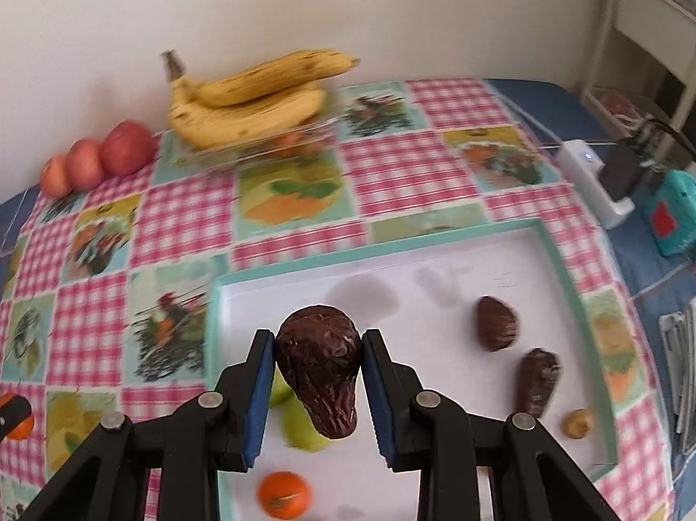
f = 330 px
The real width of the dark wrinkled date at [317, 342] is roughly 1.1 in.
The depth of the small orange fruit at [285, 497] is 6.2 in.
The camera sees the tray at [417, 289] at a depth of 9.8 in.
